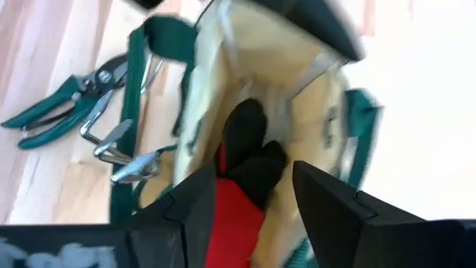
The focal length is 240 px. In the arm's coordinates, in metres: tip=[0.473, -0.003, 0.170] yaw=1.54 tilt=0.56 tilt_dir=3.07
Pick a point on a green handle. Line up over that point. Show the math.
Green handle: pixel (32, 142)
Spot straight below the gripper: (242, 179)
Gap right in the picture ≈ -0.231 m
Gap up in the picture ≈ 0.038 m
Picture right, in the arm's axes = (cos(yaw), sin(yaw)) = (cos(1.54), sin(1.54)) = (0.031, 1.000)
Picture up, in the arm's axes = (-sin(yaw), cos(yaw)) = (-1.000, 0.031)
Move = gap right * picture right + gap up * picture up = -0.231 * (0.031, 1.000) + 0.038 * (-1.000, 0.031) = (-0.045, -0.230) m
Goal = tip + move = (0.473, -0.003) + (-0.045, -0.230) = (0.428, -0.233) m
Distance to move = sqrt((-0.045)^2 + (-0.230)^2) = 0.234 m
Already lined up (within 0.02 m)? 0.234 >= 0.02, so no
